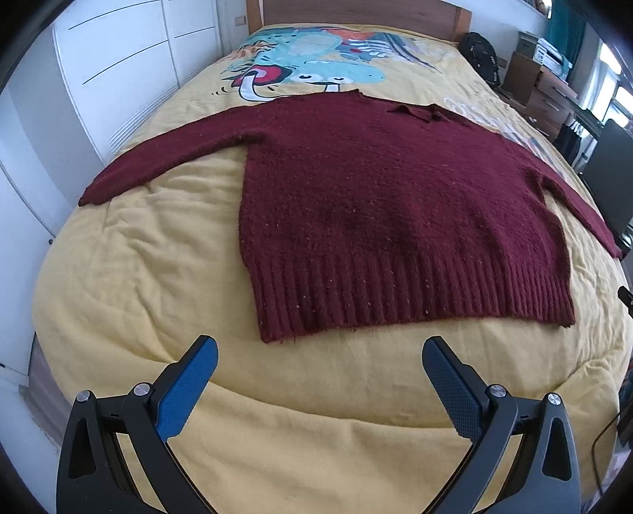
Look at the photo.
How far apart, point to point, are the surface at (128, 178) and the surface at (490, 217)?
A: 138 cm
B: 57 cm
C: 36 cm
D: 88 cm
B: 57 cm
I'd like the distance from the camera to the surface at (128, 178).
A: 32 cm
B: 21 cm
A: 32 cm
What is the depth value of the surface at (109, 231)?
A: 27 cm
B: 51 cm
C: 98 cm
A: 27 cm
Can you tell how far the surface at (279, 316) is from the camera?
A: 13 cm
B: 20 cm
B: 20 cm
